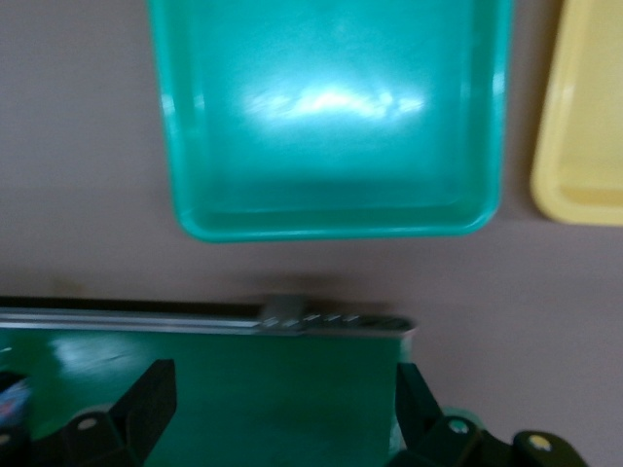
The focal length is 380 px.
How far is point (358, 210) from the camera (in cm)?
31.1
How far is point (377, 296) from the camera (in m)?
0.334
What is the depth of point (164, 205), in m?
0.323
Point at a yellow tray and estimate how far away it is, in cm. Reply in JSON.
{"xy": [578, 165], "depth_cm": 29.8}
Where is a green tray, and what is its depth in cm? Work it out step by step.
Position in the image: (325, 119)
Endpoints: (164, 120), (503, 120)
Span in the image = 503 - 164 = 339 px
Real span ~ 25.2 cm
Distance from the camera = focal length * real span / span in the image = 380 * 25.2 / 339 = 28.2 cm
